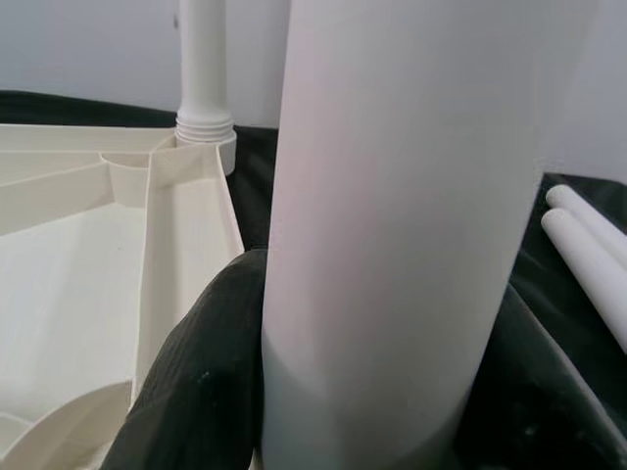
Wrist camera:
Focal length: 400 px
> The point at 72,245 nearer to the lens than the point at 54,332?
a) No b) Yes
a
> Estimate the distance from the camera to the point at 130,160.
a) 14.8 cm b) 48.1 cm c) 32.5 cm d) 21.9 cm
c
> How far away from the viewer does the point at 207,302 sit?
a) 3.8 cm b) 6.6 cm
b
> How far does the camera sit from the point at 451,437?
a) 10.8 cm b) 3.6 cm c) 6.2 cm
c
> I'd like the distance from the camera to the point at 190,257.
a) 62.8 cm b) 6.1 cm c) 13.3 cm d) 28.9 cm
d
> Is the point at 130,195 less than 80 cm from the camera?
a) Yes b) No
a
